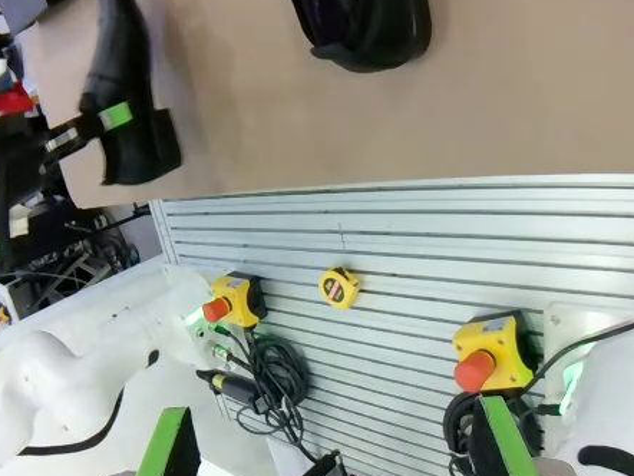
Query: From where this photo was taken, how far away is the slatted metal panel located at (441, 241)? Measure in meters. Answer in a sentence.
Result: Along the camera's viewing axis, the slatted metal panel located at (441, 241) is 0.63 meters out.
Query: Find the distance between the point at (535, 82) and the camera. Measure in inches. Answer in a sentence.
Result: Seen from the camera, the point at (535, 82) lies at a depth of 14 inches.
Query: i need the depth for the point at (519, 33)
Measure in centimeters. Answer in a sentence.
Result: The camera is separated from the point at (519, 33) by 35 centimeters.
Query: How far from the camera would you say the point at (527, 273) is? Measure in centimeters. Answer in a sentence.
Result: From the viewpoint of this photo, the point at (527, 273) is 56 centimeters away.
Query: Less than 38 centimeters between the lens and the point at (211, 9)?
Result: No.
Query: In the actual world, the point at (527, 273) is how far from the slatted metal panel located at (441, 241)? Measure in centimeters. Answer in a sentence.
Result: The actual distance between the point at (527, 273) and the slatted metal panel located at (441, 241) is close to 12 centimeters.
